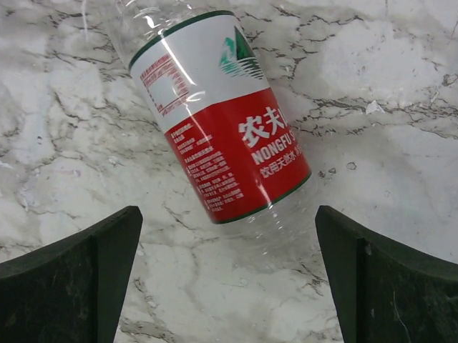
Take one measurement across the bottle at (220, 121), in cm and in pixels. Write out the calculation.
True span: about 5.5 cm
Opposite edges: (173, 149), (272, 93)
Apparent span = sqrt((272 - 173)^2 + (149 - 93)^2) = 114 px
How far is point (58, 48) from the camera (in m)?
0.211
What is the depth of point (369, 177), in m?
0.195
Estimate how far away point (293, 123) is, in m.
0.196
